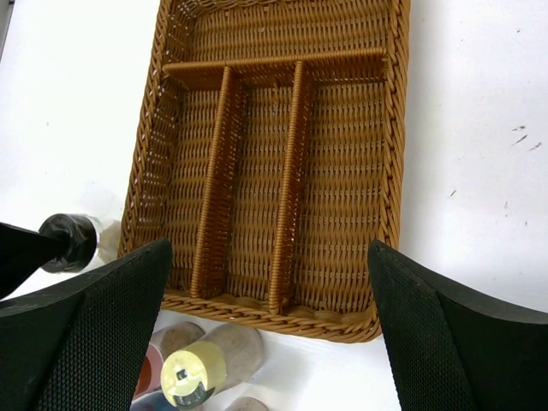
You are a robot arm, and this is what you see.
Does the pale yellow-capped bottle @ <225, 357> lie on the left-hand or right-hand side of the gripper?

Confirmed: left.

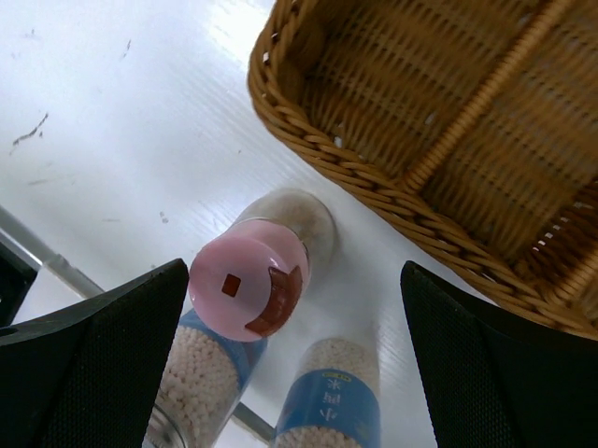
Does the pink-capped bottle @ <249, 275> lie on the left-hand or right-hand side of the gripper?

Confirmed: left.

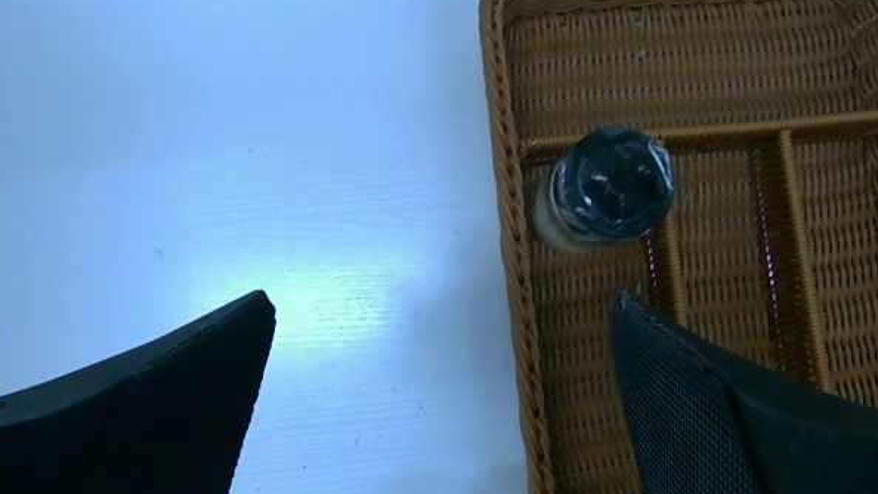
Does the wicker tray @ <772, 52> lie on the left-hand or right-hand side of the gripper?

Confirmed: right.

